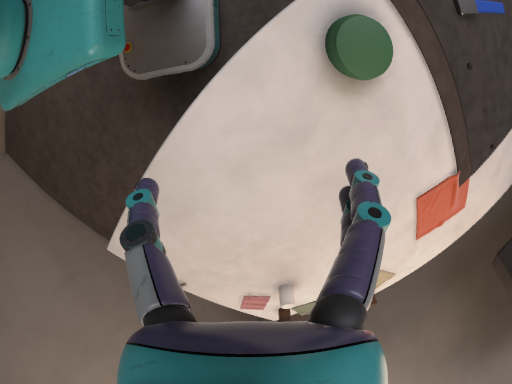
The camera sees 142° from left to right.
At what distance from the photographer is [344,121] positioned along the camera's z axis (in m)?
0.328

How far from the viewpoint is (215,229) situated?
484mm

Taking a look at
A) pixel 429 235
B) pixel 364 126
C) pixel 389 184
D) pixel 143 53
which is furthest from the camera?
pixel 143 53

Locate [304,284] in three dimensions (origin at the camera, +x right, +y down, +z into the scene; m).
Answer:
(0.171, 0.325, 0.663)

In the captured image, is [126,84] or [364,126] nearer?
[364,126]

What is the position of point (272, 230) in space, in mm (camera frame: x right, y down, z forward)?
(40, 92, 487)

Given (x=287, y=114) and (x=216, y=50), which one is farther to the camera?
(x=216, y=50)

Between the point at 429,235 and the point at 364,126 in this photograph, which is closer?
the point at 364,126

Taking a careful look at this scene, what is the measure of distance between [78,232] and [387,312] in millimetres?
3014

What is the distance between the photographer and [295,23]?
0.232 m

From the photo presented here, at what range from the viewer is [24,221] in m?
1.007

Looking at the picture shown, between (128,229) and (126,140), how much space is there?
4.337 ft

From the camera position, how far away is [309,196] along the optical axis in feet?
1.400

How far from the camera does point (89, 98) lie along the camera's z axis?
0.901m

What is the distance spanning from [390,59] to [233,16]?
86.9 cm

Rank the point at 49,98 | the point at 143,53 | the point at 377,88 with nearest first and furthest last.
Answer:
the point at 377,88 < the point at 143,53 < the point at 49,98

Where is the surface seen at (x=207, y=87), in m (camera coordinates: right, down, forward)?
(-0.077, -0.166, 0.294)

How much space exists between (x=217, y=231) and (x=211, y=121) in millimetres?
268

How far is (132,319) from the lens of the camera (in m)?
1.397

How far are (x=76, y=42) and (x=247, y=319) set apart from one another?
9.517 ft

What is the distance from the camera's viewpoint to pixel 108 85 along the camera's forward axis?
877 mm

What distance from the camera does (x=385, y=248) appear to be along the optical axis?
0.560m

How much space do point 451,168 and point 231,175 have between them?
1.899ft
